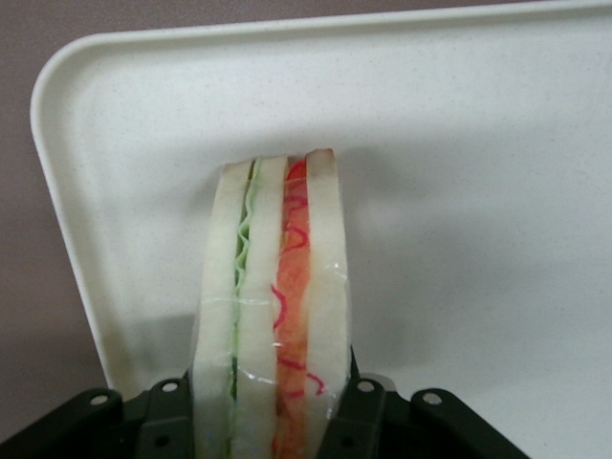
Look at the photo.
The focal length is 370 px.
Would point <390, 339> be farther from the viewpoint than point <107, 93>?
Yes

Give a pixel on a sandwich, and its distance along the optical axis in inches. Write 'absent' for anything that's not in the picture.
<273, 287>, 4.7 inches

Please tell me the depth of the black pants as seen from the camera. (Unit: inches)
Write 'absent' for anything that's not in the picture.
absent

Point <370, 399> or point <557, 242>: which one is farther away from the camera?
Point <557, 242>

